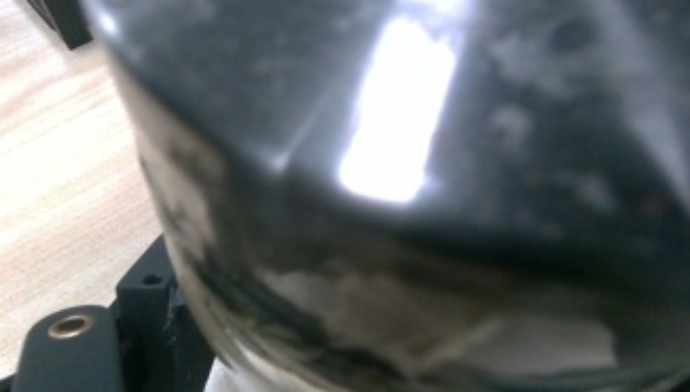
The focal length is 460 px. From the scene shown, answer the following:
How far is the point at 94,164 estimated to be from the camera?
0.504ft

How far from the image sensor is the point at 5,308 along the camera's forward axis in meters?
0.125

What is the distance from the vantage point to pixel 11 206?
0.142m

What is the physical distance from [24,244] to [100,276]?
0.028m

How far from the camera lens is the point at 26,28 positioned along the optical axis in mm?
186

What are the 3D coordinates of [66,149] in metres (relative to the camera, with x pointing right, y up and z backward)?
(-0.097, 0.016, -0.156)

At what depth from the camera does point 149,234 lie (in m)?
0.141

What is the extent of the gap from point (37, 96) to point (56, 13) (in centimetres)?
3.1

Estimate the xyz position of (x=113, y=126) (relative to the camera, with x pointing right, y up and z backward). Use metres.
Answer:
(-0.084, 0.025, -0.163)

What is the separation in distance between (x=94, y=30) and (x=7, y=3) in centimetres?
4.7

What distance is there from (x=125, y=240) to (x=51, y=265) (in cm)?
2.2

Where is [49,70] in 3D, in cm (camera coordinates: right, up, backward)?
(-11.5, 4.9, -17.4)

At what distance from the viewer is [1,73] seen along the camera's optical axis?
172mm

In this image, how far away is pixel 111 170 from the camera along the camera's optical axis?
0.501ft

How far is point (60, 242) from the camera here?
13.7 cm

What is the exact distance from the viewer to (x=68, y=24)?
0.562 feet

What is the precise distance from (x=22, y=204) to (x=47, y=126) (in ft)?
0.108
